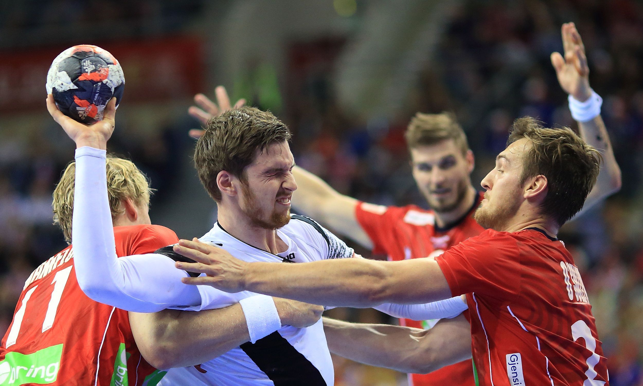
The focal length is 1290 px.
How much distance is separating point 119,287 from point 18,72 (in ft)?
80.3

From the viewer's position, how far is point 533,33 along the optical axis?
973 inches

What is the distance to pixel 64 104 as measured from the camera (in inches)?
226

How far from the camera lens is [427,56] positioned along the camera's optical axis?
94.4 feet

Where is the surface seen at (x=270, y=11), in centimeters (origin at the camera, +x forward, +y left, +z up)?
(3164, 124, 444)

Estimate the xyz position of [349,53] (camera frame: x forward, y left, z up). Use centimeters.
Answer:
(3164, -69, 342)

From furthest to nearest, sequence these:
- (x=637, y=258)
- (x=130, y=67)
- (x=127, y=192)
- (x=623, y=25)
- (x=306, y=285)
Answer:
(x=130, y=67) → (x=623, y=25) → (x=637, y=258) → (x=127, y=192) → (x=306, y=285)

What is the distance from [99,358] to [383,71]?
2453cm

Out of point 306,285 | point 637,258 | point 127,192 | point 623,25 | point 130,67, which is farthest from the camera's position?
point 130,67

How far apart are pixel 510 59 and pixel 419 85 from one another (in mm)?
2847

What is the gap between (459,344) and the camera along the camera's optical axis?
7.21 m

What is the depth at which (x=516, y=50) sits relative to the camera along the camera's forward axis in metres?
24.1

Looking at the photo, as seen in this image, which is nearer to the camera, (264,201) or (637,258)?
(264,201)

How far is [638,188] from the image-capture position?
1958 centimetres

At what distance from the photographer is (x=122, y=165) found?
718cm

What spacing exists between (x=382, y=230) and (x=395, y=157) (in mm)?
12197

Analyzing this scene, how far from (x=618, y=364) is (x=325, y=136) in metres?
11.1

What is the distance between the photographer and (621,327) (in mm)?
16031

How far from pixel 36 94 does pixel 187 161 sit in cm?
402

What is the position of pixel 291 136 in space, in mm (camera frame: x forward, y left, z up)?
(6547, 154, 284)

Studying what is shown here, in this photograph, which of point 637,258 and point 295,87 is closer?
point 637,258

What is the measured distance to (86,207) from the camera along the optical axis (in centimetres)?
525
